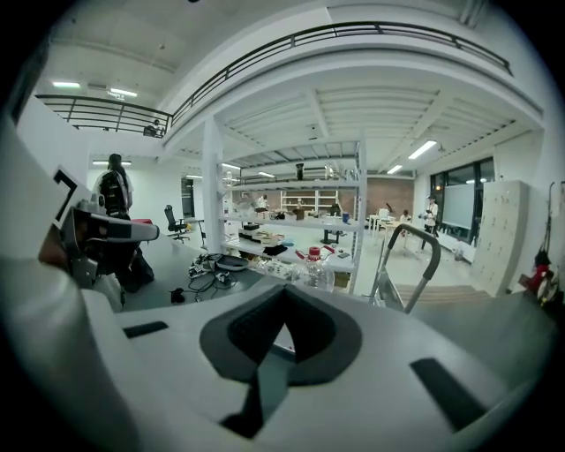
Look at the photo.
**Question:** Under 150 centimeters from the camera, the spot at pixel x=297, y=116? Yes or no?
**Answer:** No.

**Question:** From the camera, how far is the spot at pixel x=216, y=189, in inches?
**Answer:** 74.9 inches.

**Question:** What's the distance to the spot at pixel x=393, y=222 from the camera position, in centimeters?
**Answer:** 283.5 centimeters.

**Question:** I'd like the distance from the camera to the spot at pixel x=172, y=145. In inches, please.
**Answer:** 93.6 inches.

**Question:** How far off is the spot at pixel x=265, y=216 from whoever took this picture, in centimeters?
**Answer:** 163.0 centimeters.

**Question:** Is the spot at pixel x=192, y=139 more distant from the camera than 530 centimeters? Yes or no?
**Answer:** No.

